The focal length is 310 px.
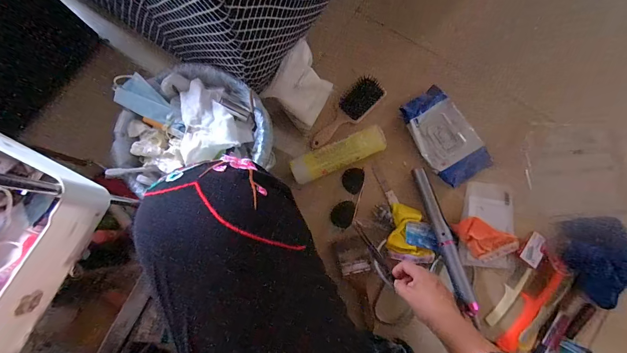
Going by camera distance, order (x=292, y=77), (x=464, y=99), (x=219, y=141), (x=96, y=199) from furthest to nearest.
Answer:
(x=464, y=99)
(x=292, y=77)
(x=219, y=141)
(x=96, y=199)

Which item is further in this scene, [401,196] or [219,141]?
[401,196]

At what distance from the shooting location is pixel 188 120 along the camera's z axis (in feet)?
1.536

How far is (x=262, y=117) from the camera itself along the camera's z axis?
1.610 feet

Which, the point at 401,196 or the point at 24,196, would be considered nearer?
the point at 24,196

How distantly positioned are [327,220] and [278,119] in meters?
0.238

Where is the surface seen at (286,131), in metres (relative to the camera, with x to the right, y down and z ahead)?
(-0.056, -0.096, 0.653)

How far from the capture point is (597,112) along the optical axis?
695mm

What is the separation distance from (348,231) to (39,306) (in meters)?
0.490

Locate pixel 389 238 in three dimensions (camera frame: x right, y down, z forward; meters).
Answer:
(0.155, 0.125, 0.627)

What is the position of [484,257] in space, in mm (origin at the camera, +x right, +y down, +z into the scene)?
(348, 166, 628)

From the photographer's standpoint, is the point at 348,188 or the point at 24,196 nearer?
the point at 24,196

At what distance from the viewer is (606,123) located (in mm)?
681

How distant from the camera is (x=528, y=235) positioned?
63.0 cm

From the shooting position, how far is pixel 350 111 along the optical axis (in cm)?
71.2

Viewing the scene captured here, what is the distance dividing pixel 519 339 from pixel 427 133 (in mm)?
449

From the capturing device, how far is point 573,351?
1.929ft

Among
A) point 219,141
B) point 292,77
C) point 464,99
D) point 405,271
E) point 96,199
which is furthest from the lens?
point 464,99

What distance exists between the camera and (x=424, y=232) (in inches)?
24.95

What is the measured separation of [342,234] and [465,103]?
1.393ft

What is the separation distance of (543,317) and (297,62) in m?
0.703

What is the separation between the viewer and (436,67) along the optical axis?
0.738 m

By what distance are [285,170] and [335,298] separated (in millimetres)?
287
